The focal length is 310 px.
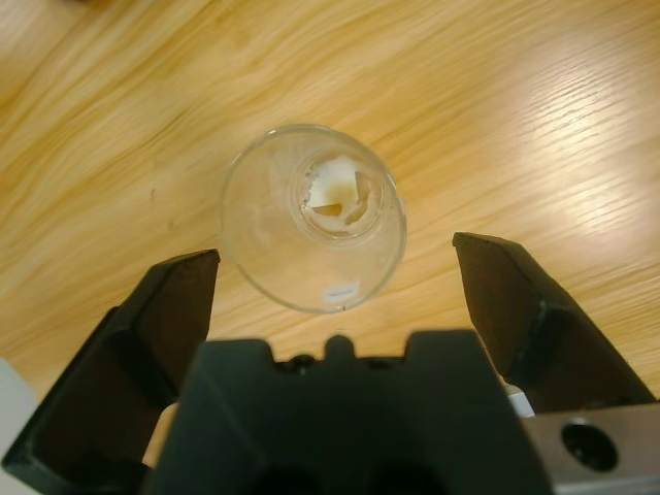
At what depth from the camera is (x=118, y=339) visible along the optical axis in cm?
6.9

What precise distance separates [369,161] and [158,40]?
0.139m

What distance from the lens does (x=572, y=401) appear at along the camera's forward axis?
6.9 cm

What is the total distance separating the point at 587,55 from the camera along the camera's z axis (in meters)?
0.144

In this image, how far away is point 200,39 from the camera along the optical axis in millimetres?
169

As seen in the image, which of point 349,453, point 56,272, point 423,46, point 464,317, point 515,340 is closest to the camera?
point 349,453

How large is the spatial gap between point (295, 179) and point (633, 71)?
0.598ft

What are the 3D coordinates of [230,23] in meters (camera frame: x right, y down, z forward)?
(-0.058, -0.132, 0.164)

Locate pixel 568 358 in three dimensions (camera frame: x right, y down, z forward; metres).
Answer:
(0.054, 0.021, 0.070)

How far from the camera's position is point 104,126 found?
0.198 meters

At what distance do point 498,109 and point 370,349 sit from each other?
0.174 metres

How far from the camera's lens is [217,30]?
0.166 metres

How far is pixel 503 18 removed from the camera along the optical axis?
5.70 inches

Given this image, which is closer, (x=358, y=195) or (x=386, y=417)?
(x=386, y=417)

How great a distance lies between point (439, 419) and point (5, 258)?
1.236 feet

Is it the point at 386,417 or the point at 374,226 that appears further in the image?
the point at 374,226

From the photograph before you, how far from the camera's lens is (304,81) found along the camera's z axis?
17.0 centimetres
